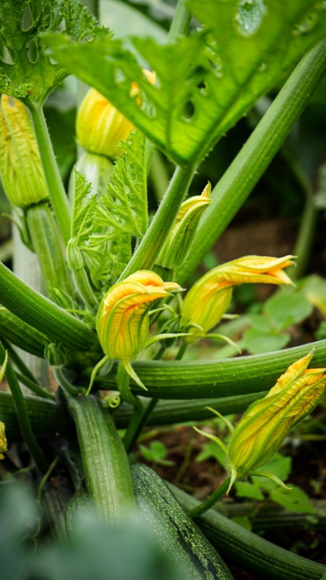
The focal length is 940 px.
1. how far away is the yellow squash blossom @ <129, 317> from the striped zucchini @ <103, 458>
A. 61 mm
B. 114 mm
B
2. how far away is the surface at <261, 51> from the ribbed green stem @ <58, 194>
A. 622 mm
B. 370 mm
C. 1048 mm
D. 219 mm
D
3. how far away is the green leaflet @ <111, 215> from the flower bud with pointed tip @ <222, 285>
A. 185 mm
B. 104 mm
B
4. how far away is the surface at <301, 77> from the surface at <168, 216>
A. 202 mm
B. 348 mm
A
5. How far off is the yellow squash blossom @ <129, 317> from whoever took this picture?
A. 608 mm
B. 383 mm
A
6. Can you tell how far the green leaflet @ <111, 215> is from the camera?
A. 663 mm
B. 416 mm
A
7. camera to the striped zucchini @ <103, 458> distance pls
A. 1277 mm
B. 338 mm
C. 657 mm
C
